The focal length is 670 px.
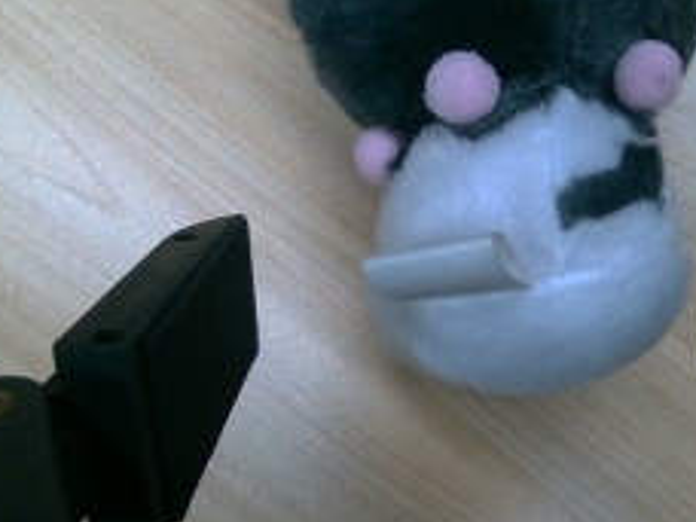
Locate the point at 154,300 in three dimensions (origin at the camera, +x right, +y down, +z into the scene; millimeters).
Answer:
(-21, 4, 77)

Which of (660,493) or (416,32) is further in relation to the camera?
(660,493)

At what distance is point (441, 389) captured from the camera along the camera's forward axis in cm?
14.5

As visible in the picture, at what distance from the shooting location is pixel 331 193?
0.14 m

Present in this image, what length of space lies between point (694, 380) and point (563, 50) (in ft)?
0.28

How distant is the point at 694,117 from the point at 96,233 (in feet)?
0.43

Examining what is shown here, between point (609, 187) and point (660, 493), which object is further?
point (660, 493)

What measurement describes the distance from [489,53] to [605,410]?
0.09 metres

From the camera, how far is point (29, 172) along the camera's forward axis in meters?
0.15

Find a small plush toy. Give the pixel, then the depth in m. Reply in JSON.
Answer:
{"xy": [517, 111], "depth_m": 0.092}

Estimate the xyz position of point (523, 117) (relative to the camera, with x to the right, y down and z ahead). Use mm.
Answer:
(25, -20, 92)

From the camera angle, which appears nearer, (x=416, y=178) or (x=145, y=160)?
(x=416, y=178)

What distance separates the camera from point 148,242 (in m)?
0.15

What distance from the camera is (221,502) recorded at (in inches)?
6.11

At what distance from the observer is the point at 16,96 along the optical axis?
15.2cm

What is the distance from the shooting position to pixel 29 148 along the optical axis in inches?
6.02

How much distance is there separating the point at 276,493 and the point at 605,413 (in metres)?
0.07

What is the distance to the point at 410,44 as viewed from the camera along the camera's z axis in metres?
0.10
